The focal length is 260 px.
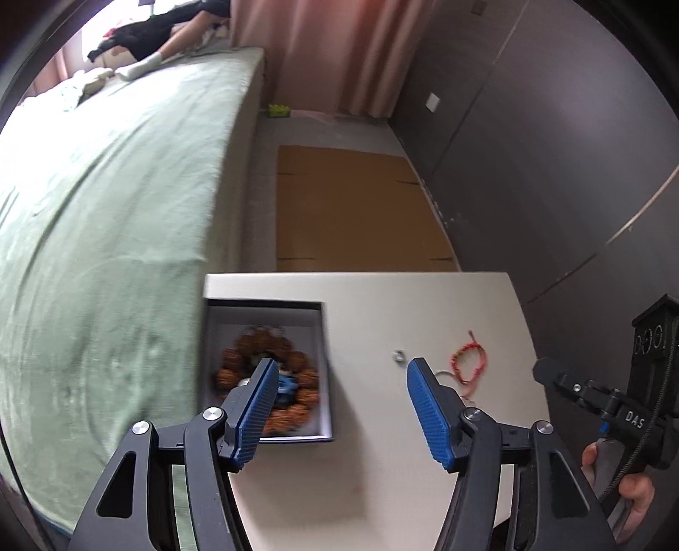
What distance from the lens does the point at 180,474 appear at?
16.7 centimetres

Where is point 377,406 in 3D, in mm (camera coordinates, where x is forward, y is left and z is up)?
(245, -36, -112)

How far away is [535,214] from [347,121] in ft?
4.03

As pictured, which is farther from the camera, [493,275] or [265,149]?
[265,149]

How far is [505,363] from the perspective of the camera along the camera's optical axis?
0.30 m

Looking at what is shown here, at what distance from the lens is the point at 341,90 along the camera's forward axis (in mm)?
1120

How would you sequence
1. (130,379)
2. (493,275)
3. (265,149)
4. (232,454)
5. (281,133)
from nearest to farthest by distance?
1. (232,454)
2. (130,379)
3. (493,275)
4. (265,149)
5. (281,133)

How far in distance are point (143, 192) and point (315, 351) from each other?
0.36m

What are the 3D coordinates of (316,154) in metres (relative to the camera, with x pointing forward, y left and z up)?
(1.103, 0.119, 0.662)

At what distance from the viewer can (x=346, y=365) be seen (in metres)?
0.26

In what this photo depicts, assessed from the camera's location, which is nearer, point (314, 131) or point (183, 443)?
point (183, 443)

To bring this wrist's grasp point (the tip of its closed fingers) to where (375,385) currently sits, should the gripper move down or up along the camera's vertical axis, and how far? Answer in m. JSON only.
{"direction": "down", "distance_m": 0.058}

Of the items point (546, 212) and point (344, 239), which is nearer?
point (546, 212)

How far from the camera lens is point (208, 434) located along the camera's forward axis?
62 mm

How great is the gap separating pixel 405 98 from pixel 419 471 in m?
1.65

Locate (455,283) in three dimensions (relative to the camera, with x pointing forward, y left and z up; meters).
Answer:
(0.337, -0.156, 0.015)

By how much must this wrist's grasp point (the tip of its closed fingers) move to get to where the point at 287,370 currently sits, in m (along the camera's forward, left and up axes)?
(0.087, 0.047, -0.031)

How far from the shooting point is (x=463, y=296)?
330mm

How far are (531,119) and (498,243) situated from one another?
452 millimetres

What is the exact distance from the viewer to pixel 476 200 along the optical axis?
0.84 metres

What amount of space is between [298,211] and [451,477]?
0.91 metres

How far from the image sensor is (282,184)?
965 millimetres

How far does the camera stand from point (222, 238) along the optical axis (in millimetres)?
389

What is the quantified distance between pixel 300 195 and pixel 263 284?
30.59 inches

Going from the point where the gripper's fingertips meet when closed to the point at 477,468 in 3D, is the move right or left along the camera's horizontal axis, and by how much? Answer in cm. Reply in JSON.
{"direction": "right", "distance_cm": 3.5}

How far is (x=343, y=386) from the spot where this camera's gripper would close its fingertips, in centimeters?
13.0

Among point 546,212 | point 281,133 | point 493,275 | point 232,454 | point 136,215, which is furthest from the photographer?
point 281,133
